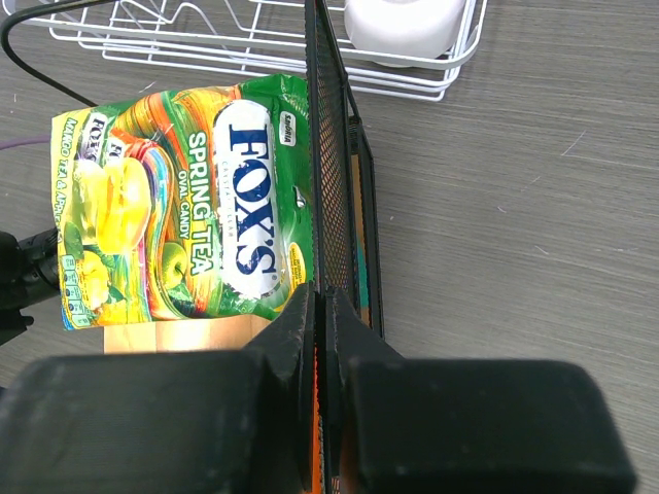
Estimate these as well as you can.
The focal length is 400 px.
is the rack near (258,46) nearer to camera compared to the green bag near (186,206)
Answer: nope
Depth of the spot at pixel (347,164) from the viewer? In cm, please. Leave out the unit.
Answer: 18.9
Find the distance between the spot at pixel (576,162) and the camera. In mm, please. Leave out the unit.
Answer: 335
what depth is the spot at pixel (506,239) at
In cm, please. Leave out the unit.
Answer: 34.4
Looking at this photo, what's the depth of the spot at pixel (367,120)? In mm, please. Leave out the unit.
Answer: 380
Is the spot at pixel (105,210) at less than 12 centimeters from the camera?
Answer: nope
